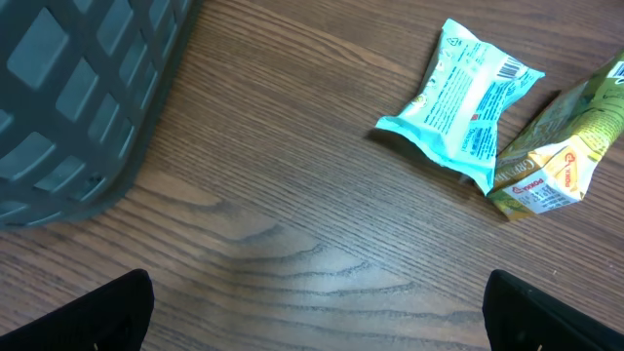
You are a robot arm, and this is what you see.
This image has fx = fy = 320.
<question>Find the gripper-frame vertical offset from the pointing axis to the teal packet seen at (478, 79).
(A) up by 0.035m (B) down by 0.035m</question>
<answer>A</answer>
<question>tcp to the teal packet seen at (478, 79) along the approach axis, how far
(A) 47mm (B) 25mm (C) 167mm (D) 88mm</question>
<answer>C</answer>
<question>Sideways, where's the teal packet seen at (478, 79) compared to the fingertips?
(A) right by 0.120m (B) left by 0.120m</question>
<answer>A</answer>
